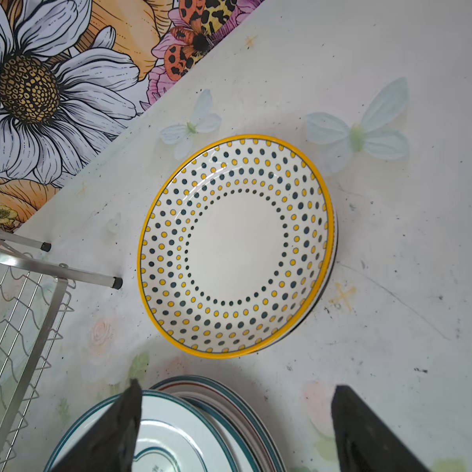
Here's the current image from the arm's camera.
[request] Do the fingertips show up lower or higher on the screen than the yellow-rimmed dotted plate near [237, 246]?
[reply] Lower
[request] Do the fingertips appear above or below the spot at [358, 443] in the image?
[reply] Above
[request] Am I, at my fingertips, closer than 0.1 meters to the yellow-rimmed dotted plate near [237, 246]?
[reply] No
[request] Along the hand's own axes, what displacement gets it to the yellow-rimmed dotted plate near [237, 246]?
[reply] Left: 0.002 meters, down: 0.041 meters, forward: 0.196 meters
